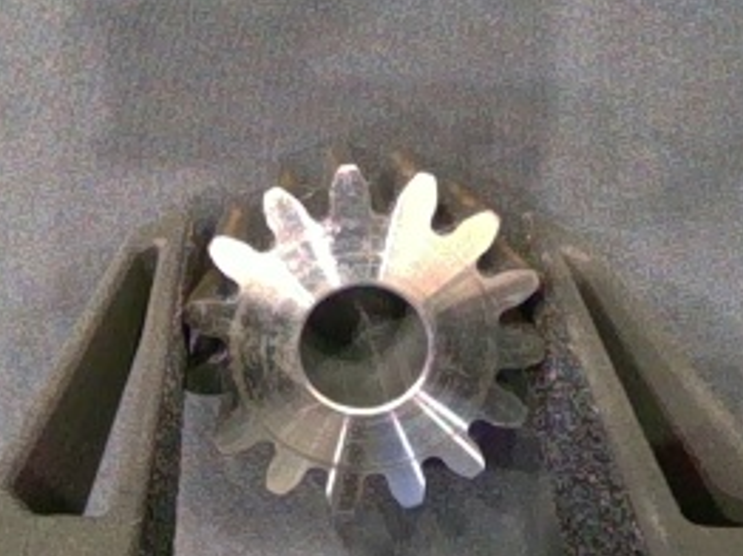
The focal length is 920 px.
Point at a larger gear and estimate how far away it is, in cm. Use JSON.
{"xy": [372, 344], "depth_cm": 11.2}
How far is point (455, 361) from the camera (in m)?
0.109
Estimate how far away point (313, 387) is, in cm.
10.9
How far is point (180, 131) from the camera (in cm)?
12.5
